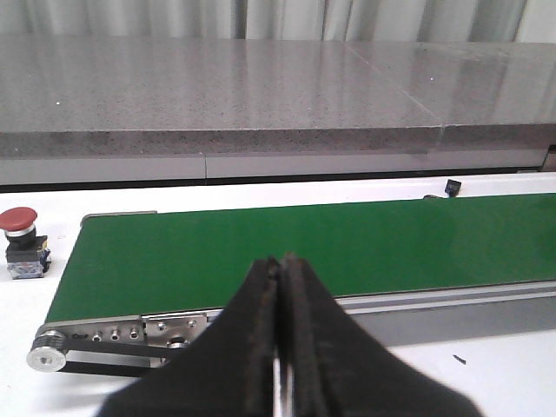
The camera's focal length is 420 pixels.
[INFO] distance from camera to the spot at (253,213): 49 centimetres
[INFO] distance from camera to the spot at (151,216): 47 centimetres
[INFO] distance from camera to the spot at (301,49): 110 centimetres
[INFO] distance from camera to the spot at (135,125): 62 centimetres
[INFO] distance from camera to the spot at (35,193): 63 centimetres
